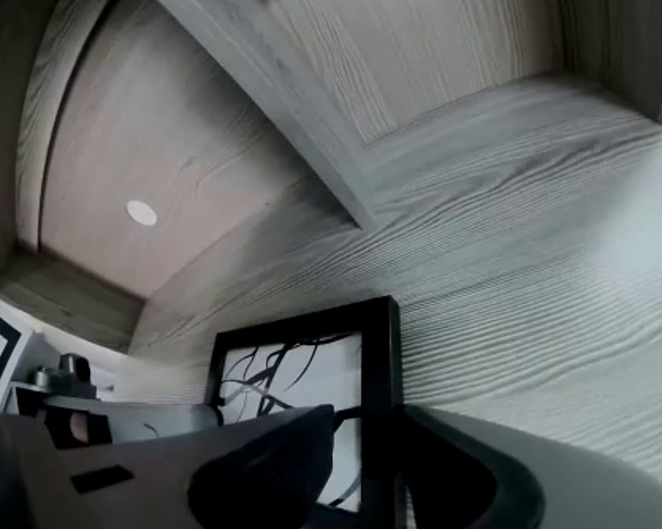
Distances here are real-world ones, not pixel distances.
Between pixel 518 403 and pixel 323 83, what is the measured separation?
270 mm

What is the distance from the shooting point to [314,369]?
0.397ft

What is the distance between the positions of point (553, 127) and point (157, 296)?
596 millimetres

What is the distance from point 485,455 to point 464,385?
0.045m

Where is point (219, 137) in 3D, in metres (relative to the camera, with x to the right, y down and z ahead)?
(-0.120, -0.135, 0.236)

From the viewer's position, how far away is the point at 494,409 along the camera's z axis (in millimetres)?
72

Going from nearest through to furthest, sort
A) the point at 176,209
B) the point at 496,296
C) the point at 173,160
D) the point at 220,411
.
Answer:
1. the point at 496,296
2. the point at 220,411
3. the point at 173,160
4. the point at 176,209

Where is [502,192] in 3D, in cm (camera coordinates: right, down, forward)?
(10.0, -4.5, 11.8)

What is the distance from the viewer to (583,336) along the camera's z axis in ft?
0.205

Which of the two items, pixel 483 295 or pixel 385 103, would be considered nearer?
pixel 483 295

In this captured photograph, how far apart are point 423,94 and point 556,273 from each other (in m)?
0.205

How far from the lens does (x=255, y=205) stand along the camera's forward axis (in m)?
0.304

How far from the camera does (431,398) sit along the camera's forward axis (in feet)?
0.294

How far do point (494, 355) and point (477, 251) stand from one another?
0.056 m

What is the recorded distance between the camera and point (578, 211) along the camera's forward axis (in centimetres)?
8.5

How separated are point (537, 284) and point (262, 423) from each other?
128 mm

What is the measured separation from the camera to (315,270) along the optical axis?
7.08 inches

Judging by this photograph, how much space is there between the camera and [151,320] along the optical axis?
386mm

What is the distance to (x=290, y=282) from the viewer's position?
19.0cm

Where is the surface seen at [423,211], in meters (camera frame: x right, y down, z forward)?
(0.059, -0.035, 0.147)

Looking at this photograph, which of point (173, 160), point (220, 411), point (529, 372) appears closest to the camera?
point (529, 372)

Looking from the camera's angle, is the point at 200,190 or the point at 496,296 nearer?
the point at 496,296

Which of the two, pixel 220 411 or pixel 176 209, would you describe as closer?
pixel 220 411
